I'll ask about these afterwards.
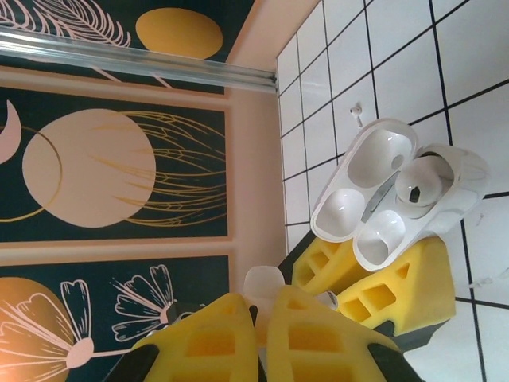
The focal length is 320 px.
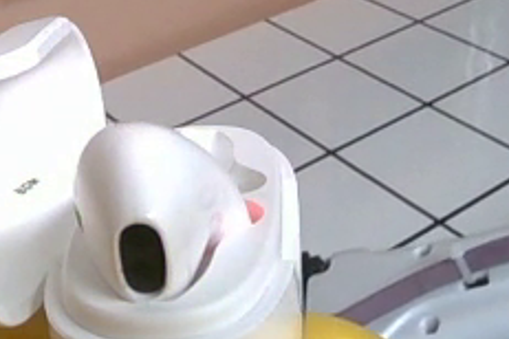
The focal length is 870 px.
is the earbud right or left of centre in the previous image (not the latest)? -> right
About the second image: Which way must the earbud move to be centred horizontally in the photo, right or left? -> right
